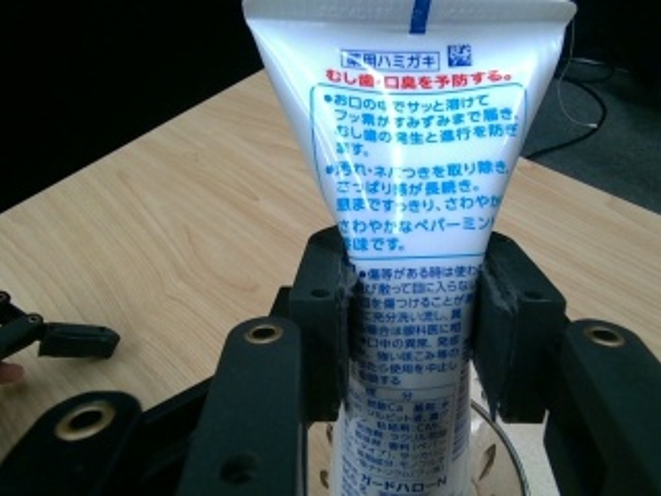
pixel 180,131 or pixel 407,435 nearer to camera
Reply in plain English. -> Measured from the camera, the closer of pixel 180,131 and pixel 407,435 is pixel 407,435.
Pixel 319,408 closer than pixel 42,215? (yes/no) -> Yes.
Pixel 366,106 and pixel 79,313: which is further from the camera? Reply in plain English. -> Of pixel 366,106 and pixel 79,313, the one with the larger depth is pixel 79,313.
What depth does the camera see pixel 554,406 at? Reply in plain English. -> Along the camera's viewing axis, pixel 554,406 is 0.071m out.
